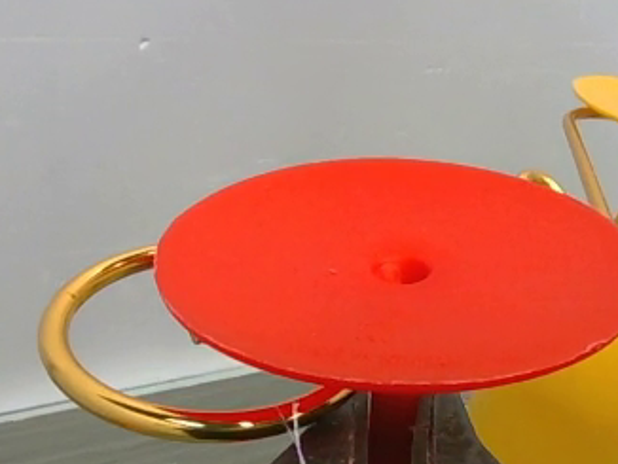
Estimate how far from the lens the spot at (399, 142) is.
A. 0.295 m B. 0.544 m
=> B
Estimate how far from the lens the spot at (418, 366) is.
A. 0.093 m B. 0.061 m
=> A
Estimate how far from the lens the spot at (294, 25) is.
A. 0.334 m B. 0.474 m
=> B
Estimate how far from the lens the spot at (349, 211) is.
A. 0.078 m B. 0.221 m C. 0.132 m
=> C
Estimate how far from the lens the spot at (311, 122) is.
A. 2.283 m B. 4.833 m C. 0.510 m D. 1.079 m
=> C
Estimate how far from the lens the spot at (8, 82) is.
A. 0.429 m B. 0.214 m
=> A
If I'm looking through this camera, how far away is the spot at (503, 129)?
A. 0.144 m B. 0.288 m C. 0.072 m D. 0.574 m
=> D
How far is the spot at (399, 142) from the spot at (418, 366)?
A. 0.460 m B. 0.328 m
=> A
